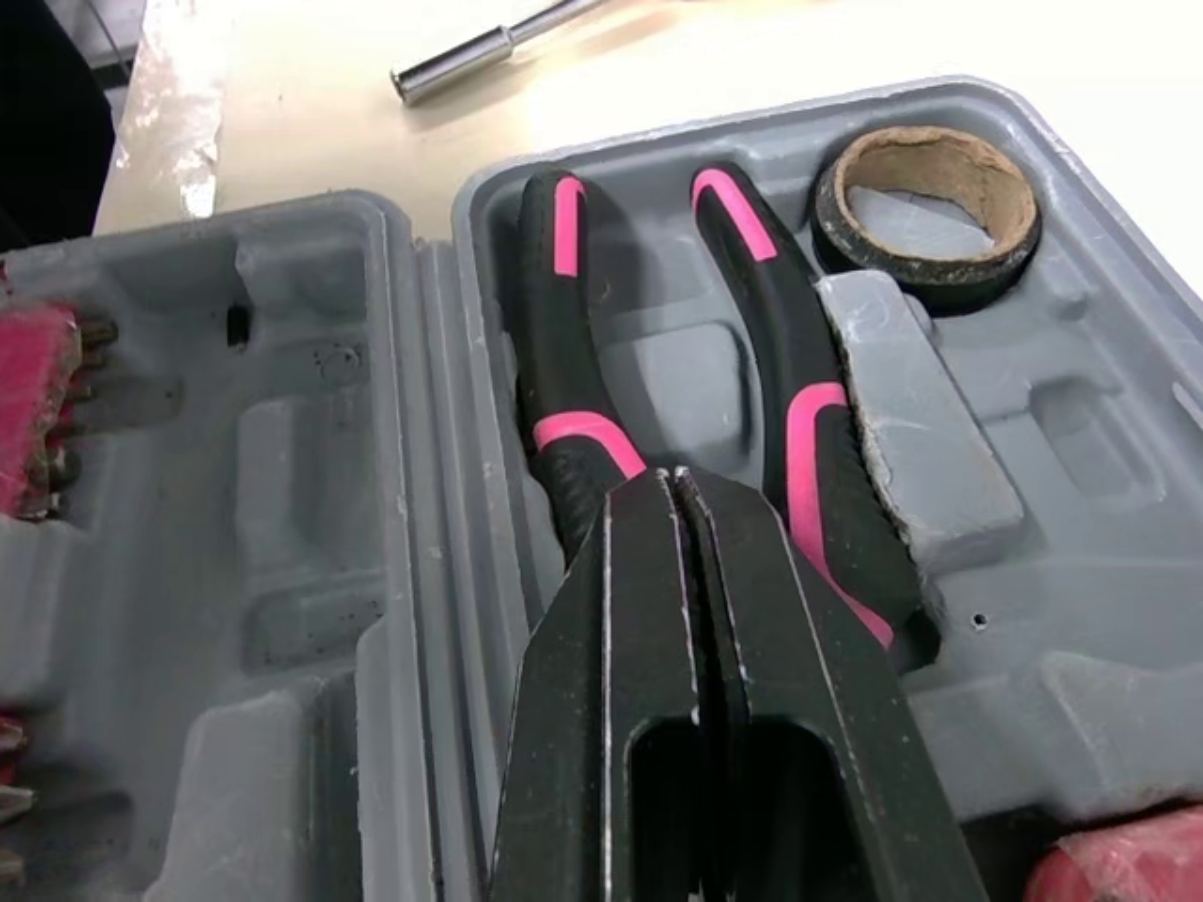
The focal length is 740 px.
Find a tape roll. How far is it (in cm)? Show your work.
Position in the image: (929, 160)
Edge pixels: (830, 169), (1027, 258)
Apparent size = √((1027 - 830)² + (258 - 169)²) = 216 px
True size ≈ 4.0 cm
Distance = focal length · true size / apparent size = 740 · 4.0 / 216 = 13.7 cm
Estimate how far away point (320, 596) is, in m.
0.116
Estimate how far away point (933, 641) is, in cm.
10.5
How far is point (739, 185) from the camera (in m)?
0.145
